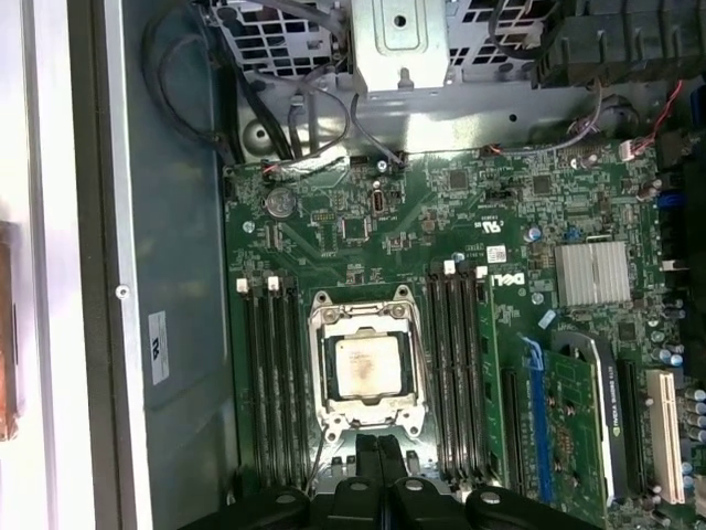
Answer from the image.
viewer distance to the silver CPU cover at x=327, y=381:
290 mm
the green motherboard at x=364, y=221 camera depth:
301 mm
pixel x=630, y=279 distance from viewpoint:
302 mm
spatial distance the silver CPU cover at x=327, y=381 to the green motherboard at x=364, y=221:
111 mm
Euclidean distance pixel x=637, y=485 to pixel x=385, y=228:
245 mm
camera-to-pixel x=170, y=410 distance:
197 mm
